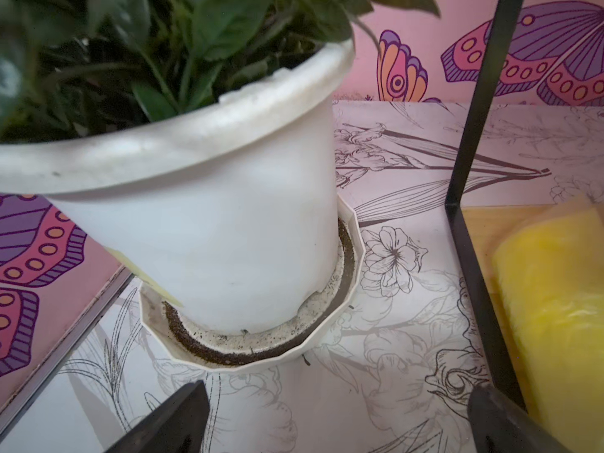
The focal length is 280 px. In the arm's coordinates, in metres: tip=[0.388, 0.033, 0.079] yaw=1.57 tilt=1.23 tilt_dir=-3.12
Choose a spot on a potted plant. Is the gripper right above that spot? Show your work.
Potted plant: at (197, 214)
Where the gripper would land: (351, 445)
Gap right in the image ~ -0.044 m
Gap up in the image ~ 0.041 m
Image right, in the arm's axes = (cos(yaw), sin(yaw)) = (cos(1.57), sin(1.57)) = (0.001, 1.000)
Image up, in the arm's axes = (-sin(yaw), cos(yaw)) = (-1.000, 0.001)
Move = gap right * image right + gap up * image up = -0.044 * (0.001, 1.000) + 0.041 * (-1.000, 0.001) = (-0.041, -0.044) m
Goal = tip + move = (0.388, 0.033) + (-0.041, -0.044) = (0.347, -0.011) m
Length of the move = sqrt((-0.041)**2 + (-0.044)**2) = 0.060 m
Lined up (within 0.02 m)? 0.060 >= 0.02, so no
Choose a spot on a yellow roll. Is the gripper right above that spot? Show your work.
Yellow roll: at (593, 321)
Where the gripper would land: (351, 445)
Gap right in the image ~ 0.105 m
Gap up in the image ~ 0.027 m
Image right, in the arm's axes = (cos(yaw), sin(yaw)) = (cos(1.57), sin(1.57)) = (0.001, 1.000)
Image up, in the arm's axes = (-sin(yaw), cos(yaw)) = (-1.000, 0.001)
Move = gap right * image right + gap up * image up = 0.105 * (0.001, 1.000) + 0.027 * (-1.000, 0.001) = (-0.027, 0.105) m
Goal = tip + move = (0.388, 0.033) + (-0.027, 0.105) = (0.361, 0.138) m
Length of the move = sqrt((-0.027)**2 + 0.105**2) = 0.108 m
Lined up (within 0.02 m)? 0.108 >= 0.02, so no
